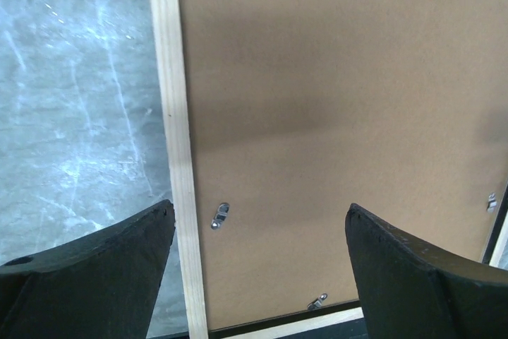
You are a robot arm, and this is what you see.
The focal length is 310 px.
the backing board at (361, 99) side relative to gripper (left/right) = right
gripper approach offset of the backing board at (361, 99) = 0.115 m
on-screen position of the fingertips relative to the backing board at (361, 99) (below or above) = below
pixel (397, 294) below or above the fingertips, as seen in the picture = below
